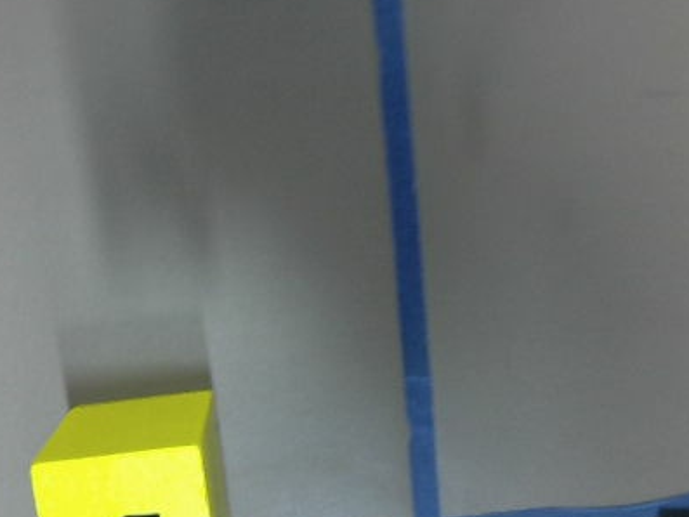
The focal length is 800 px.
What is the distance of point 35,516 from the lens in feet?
0.951

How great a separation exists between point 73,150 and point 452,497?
18.3 centimetres

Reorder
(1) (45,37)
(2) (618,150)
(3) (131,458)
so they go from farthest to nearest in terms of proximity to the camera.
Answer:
(2) (618,150) > (1) (45,37) > (3) (131,458)

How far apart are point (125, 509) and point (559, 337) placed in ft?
0.522

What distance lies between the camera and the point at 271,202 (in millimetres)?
277

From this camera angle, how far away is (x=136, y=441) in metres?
0.247

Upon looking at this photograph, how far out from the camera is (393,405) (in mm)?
293

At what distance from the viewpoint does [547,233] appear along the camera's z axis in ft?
0.940

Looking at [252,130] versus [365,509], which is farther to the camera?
[365,509]

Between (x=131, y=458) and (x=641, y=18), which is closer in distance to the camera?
(x=131, y=458)

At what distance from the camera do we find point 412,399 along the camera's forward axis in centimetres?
29.3

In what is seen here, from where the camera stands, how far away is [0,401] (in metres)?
0.282

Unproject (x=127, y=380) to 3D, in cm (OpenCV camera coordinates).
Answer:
(-7.6, 4.3, 28.5)

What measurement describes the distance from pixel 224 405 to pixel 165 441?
0.045m

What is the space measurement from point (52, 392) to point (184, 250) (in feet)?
0.226

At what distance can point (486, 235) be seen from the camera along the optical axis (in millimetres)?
285

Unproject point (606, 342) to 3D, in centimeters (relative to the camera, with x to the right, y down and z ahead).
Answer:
(9.6, 3.1, 29.5)

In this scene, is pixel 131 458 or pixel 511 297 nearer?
pixel 131 458

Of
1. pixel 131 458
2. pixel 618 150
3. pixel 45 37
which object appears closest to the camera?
pixel 131 458

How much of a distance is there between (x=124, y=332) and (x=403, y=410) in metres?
0.103

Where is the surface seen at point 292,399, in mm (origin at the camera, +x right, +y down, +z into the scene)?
(-19, 51, 290)

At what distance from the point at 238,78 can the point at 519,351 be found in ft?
0.455

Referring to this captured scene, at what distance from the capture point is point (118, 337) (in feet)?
0.925
